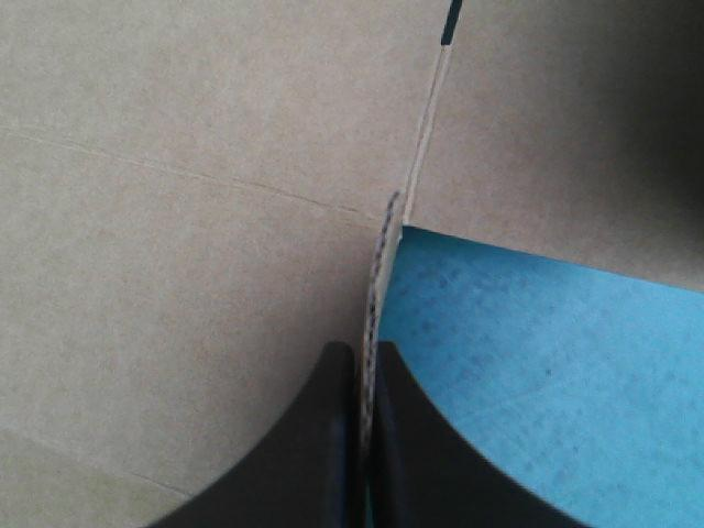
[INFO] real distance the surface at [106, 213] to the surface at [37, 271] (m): 0.040
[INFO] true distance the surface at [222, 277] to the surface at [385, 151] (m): 0.090
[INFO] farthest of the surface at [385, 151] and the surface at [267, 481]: surface at [385, 151]
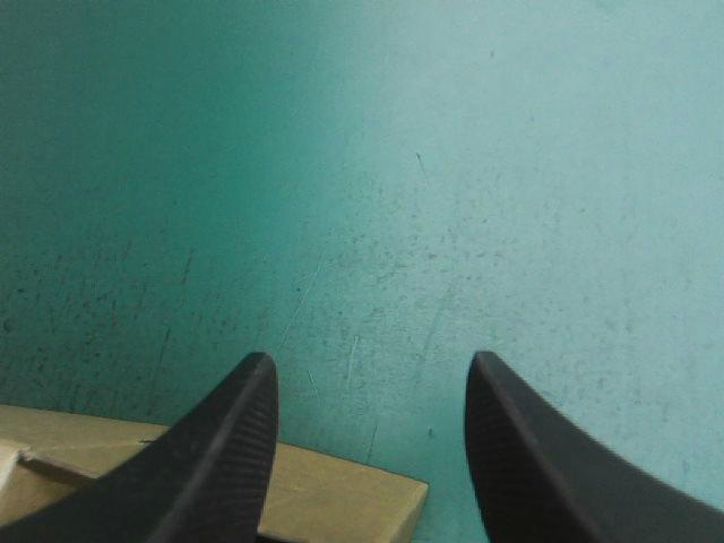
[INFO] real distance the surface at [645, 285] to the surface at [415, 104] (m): 0.182
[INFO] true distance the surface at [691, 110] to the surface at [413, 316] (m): 0.211
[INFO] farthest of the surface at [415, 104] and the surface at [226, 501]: surface at [415, 104]
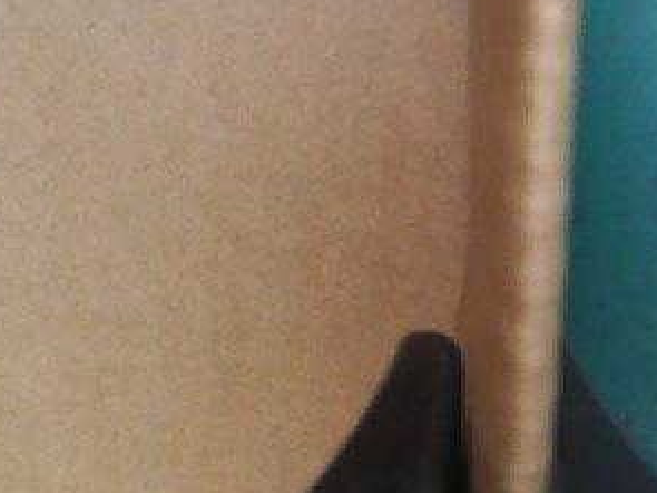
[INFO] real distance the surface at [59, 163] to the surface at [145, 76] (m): 0.023
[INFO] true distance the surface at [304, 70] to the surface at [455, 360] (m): 0.088
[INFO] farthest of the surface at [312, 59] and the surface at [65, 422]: surface at [65, 422]
